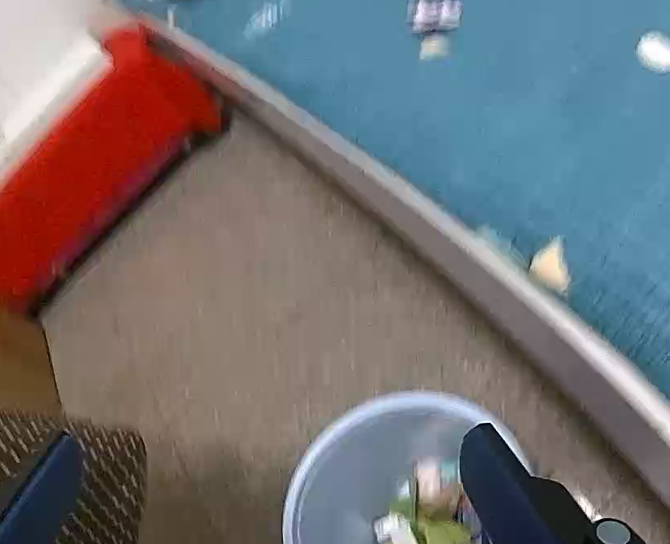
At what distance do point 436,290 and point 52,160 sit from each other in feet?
2.952

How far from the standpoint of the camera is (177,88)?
1113 millimetres

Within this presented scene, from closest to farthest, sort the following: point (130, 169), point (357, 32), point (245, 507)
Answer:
1. point (357, 32)
2. point (245, 507)
3. point (130, 169)

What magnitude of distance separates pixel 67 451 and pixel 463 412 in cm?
39.3

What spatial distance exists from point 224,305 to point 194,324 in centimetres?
7.7

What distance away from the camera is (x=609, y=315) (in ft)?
0.908

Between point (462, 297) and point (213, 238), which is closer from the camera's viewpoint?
point (462, 297)

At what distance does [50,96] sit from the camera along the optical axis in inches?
40.52

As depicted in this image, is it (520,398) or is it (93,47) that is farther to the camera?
(93,47)

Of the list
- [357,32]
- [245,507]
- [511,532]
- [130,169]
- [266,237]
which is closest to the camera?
[511,532]

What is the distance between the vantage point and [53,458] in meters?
0.097

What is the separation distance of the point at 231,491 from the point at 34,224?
0.809m

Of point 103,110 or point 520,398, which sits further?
point 103,110

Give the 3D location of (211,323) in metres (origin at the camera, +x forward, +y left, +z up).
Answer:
(0.985, 0.247, -0.102)

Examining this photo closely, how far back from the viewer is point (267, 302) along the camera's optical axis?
952 millimetres

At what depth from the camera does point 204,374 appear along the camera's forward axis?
3.048ft

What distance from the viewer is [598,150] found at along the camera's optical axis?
0.324 meters

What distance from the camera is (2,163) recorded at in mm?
995

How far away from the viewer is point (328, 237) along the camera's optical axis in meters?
0.964

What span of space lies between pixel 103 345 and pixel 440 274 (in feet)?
2.577

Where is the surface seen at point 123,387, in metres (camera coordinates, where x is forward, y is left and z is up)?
(1.001, 0.455, -0.250)

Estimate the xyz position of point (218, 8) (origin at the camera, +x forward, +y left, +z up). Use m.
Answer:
(0.726, 0.178, 0.434)

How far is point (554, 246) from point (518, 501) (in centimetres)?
25.0
